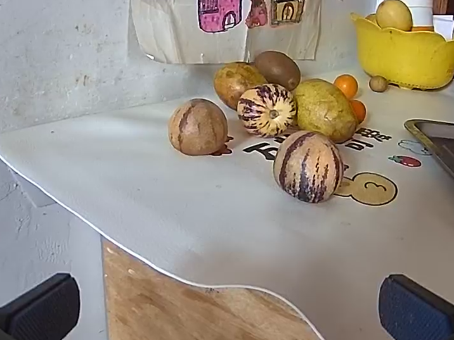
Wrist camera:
If a spotlight sweeping sideways lit the small brown fruit located at 198,126 first and then the brown striped melon located at 307,163, which way was it moving, right or left?
right
Which way, right or left in the image, would the brown striped melon located at 307,163 be shoved if the small brown fruit located at 198,126 were pushed straight into it?
right
